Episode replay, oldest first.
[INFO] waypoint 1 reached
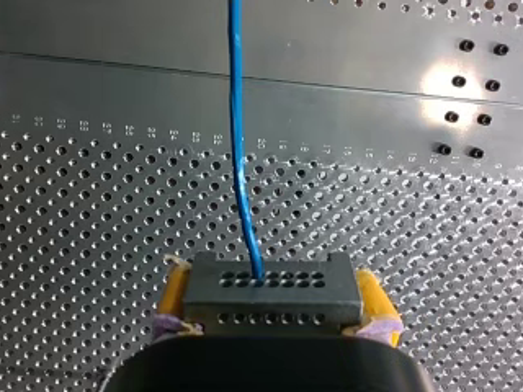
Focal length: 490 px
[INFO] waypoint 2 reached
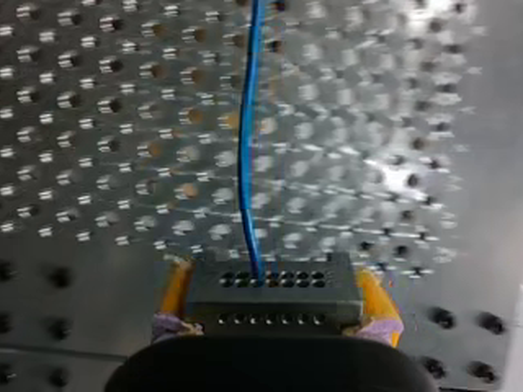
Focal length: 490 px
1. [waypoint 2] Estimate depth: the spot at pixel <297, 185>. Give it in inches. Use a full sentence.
Looking through the camera, the spot at pixel <297, 185> is about 10.4 inches away.
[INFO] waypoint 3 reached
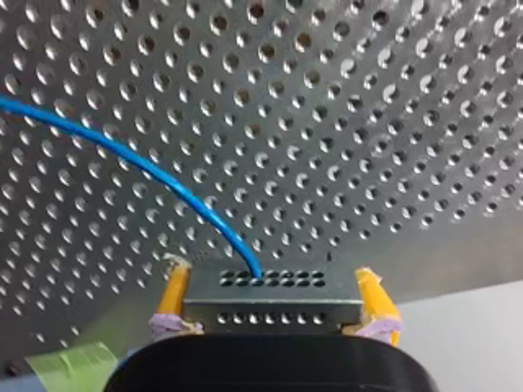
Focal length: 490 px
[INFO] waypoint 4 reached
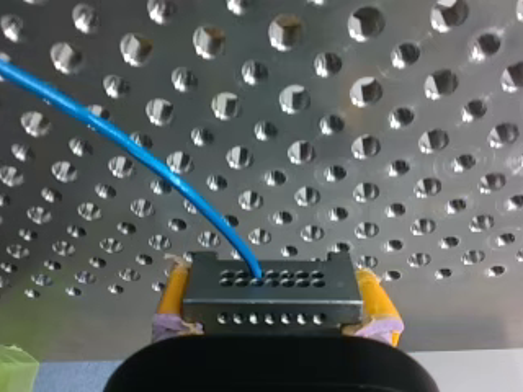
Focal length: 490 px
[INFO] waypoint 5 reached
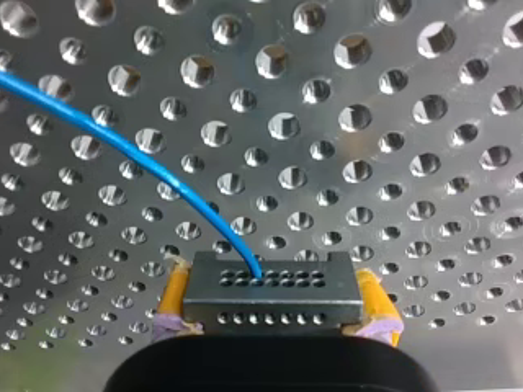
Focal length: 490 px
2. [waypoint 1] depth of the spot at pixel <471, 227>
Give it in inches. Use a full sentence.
Judging by eye, the spot at pixel <471, 227> is 18.6 inches from the camera.
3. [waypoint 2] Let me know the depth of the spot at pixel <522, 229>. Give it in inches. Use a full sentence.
Seen from the camera, the spot at pixel <522, 229> lies at a depth of 10.7 inches.
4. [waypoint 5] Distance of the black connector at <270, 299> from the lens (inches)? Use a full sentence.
The black connector at <270, 299> lies at roughly 4.4 inches from the camera.
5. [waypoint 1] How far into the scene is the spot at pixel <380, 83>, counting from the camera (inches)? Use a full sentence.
The image puts the spot at pixel <380, 83> at a depth of 17.1 inches.
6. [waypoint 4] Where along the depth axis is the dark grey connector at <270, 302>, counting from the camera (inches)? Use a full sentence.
The distance between the lens and the dark grey connector at <270, 302> is 4.3 inches.
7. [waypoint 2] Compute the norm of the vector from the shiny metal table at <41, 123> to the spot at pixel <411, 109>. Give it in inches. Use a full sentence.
The straight-line distance between the shiny metal table at <41, 123> and the spot at pixel <411, 109> is 7.5 inches.
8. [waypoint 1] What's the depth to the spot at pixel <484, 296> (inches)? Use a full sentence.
Seen from the camera, the spot at pixel <484, 296> lies at a depth of 19.4 inches.
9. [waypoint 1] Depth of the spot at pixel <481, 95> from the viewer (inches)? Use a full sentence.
Seen from the camera, the spot at pixel <481, 95> lies at a depth of 17.2 inches.
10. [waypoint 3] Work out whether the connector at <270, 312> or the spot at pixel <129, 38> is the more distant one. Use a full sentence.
Checking the connector at <270, 312> against the spot at pixel <129, 38>, the farther from the camera turns out to be the spot at pixel <129, 38>.
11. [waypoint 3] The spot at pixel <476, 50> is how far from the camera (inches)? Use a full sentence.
Along the camera's viewing axis, the spot at pixel <476, 50> is 10.2 inches out.
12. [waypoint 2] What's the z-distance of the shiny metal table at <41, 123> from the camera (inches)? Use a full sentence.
Relative to the camera, the shiny metal table at <41, 123> sits at a depth of 10.0 inches.
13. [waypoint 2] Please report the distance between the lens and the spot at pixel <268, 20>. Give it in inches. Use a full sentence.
The image puts the spot at pixel <268, 20> at a depth of 9.8 inches.
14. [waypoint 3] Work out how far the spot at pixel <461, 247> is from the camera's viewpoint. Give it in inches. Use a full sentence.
Judging by eye, the spot at pixel <461, 247> is 12.9 inches from the camera.
